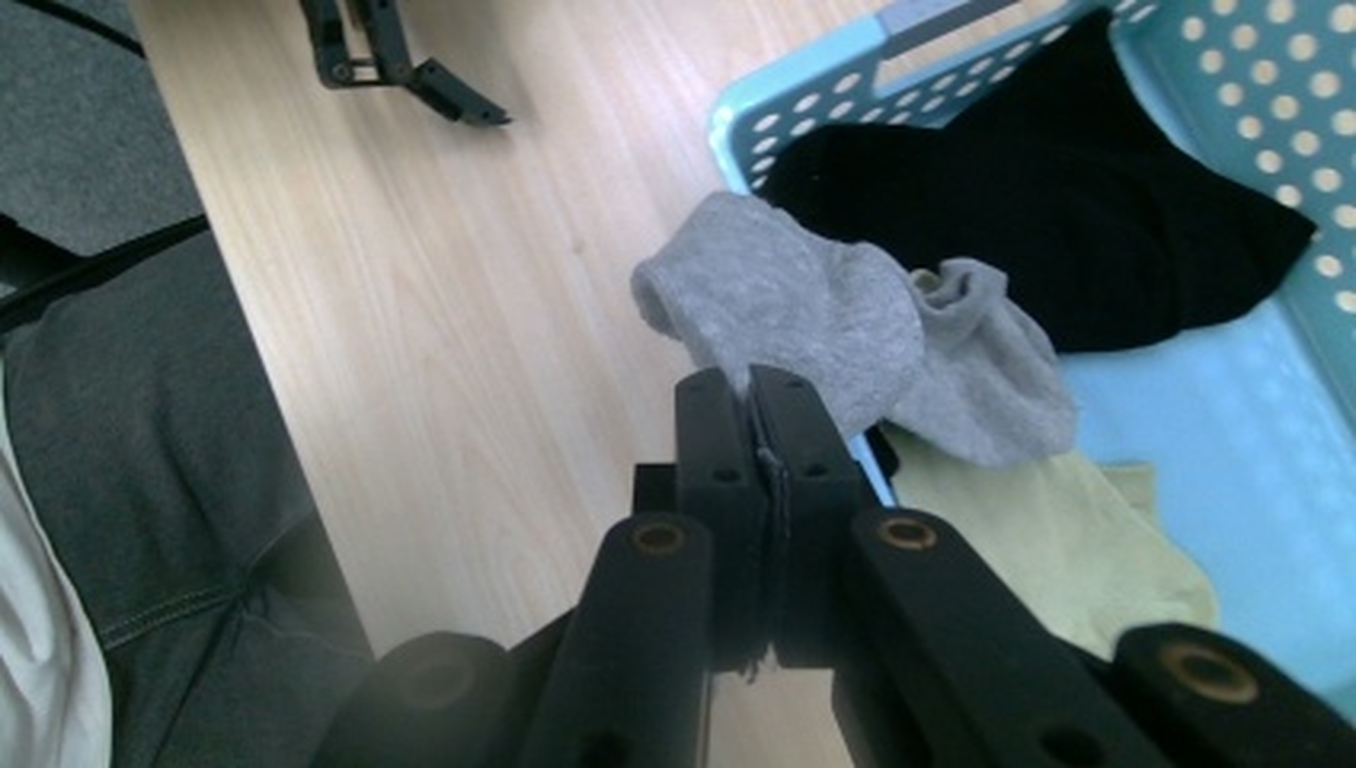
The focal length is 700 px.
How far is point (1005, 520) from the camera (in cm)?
27.4
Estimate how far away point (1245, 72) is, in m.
0.26
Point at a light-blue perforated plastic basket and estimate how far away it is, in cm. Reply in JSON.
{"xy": [1226, 404], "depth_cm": 27.8}
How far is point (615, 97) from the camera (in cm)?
30.8
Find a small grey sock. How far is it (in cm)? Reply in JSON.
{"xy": [986, 404], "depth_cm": 24.2}
